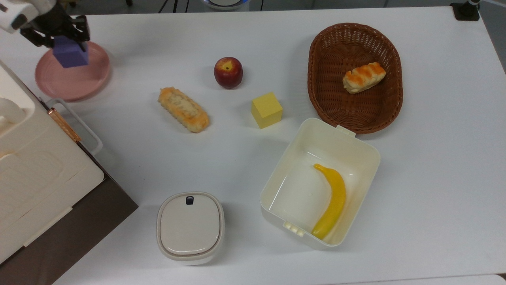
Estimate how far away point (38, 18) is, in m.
0.698
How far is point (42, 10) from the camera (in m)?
0.680
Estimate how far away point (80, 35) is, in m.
0.821
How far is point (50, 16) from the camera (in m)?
0.708
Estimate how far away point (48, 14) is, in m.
0.703
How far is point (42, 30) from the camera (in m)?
0.733
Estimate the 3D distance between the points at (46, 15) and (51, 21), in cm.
2.1
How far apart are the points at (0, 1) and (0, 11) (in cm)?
1.8
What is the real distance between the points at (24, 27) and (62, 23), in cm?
8.4
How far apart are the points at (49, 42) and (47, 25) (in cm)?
9.8
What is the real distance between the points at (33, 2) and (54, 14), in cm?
6.1
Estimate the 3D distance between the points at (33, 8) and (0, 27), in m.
0.065
